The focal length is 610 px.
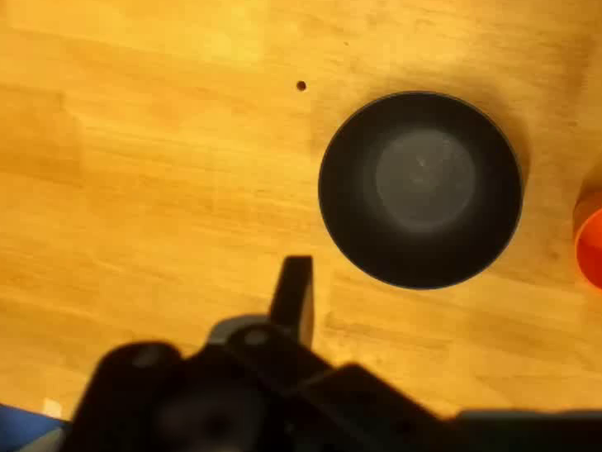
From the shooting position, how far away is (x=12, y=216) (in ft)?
2.347

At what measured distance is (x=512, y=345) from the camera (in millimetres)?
588

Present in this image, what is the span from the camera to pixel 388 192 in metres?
0.572

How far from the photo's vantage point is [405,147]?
55.5 cm

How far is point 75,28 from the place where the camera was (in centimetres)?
62.1

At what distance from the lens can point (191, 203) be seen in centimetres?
64.5

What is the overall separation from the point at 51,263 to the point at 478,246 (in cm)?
47.9

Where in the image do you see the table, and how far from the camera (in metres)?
(124, 163), 0.653 metres

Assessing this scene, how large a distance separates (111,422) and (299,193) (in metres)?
0.514

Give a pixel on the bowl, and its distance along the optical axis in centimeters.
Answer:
(419,184), 56.2 centimeters

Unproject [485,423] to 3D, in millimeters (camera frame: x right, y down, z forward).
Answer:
(29, 31, 93)

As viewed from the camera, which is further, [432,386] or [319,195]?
[432,386]

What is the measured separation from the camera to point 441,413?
0.635 m

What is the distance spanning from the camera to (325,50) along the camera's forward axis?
21.78 inches

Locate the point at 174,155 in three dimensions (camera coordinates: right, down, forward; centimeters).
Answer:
(-12.7, -7.2, 63.3)

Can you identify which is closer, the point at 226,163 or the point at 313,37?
the point at 313,37

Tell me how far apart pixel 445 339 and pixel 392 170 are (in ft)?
0.601

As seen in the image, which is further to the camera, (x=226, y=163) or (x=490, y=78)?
(x=226, y=163)
